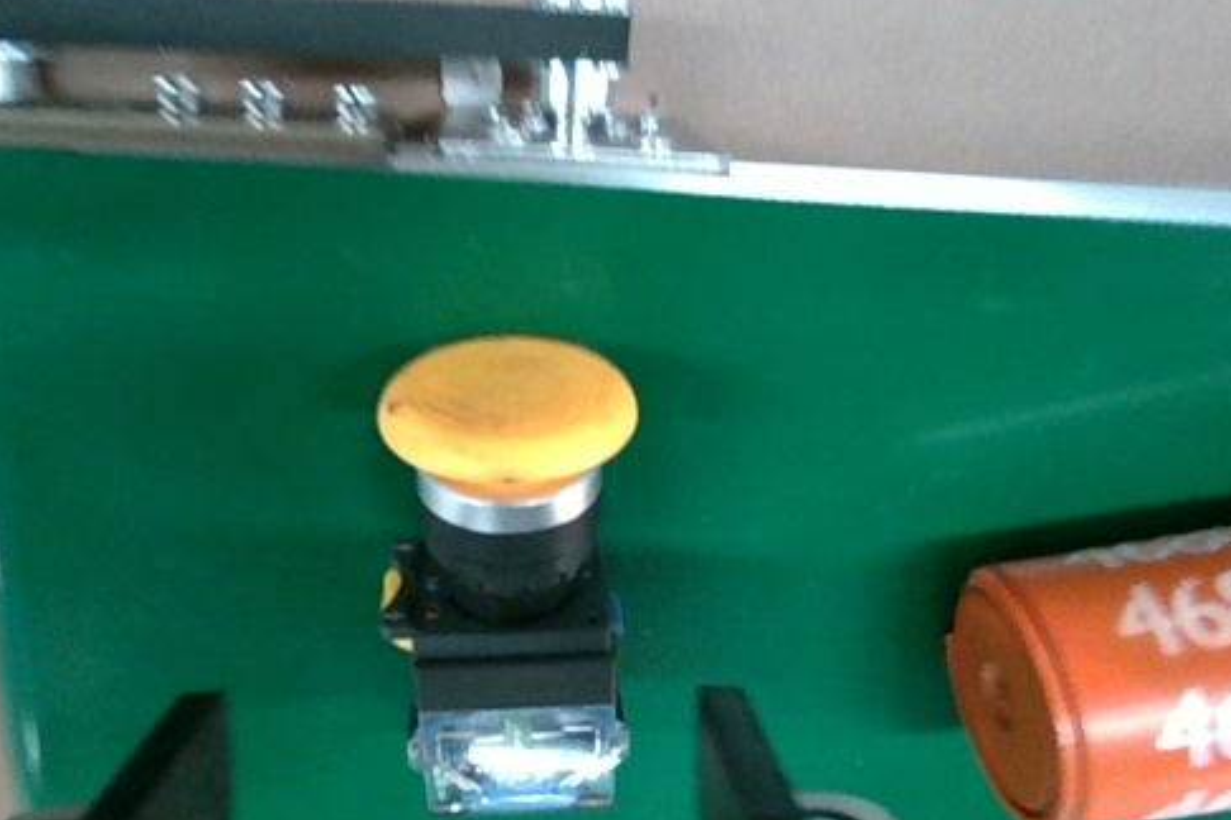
The longest measurement of the orange-yellow button near x=505, y=418 is around 4 cm.
The depth at the orange cylinder is 16 cm.
